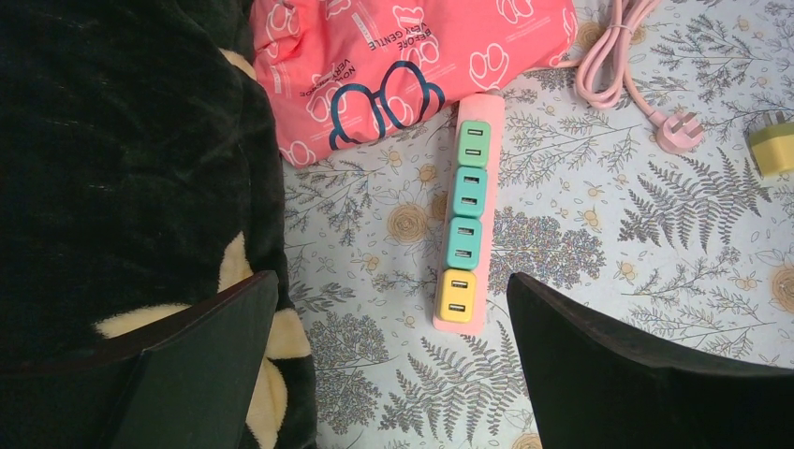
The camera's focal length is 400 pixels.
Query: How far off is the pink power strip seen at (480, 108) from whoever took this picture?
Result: ~0.388 m
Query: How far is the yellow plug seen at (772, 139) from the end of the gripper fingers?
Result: ~0.435 m
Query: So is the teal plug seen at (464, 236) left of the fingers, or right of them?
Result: right
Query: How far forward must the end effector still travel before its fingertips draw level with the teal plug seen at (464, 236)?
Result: ~0.118 m
